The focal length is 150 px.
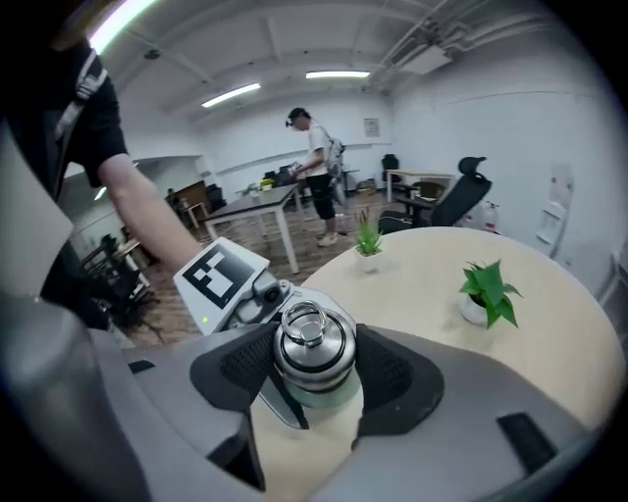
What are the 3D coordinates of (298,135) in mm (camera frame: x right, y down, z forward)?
(-461, -3085, 3286)

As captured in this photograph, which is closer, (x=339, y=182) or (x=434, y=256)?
(x=434, y=256)

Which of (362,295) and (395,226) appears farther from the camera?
(395,226)

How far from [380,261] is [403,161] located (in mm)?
4421

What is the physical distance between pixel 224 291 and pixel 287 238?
49.52 inches

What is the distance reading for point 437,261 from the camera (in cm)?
30.0

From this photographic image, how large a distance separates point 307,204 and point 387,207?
196.8 cm

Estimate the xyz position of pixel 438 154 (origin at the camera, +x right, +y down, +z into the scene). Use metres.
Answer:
(2.399, -1.950, 2.106)

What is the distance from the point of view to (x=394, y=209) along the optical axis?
8.900 ft

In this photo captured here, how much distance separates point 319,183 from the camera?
1.528 meters

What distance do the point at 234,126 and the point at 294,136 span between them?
1708 millimetres

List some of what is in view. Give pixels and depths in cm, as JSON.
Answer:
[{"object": "steel lid", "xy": [311, 341], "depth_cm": 9.5}]

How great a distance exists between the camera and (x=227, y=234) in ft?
9.502

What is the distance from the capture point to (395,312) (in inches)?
8.74

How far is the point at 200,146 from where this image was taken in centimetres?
305.5

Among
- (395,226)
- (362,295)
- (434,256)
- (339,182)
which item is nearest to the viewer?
(362,295)

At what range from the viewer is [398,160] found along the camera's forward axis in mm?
3446

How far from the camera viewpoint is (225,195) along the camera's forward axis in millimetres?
3993
